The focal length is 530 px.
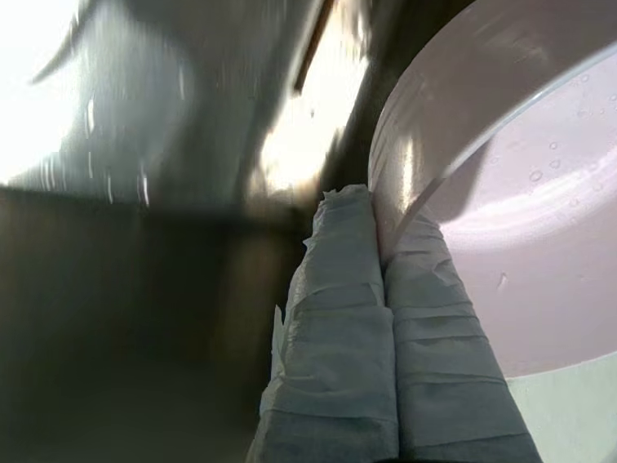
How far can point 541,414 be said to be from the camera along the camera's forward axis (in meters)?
0.315

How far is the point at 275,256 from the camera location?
40.3 centimetres

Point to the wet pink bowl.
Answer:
(614, 180)

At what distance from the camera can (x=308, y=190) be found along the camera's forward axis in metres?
0.402

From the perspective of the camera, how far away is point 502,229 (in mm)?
191
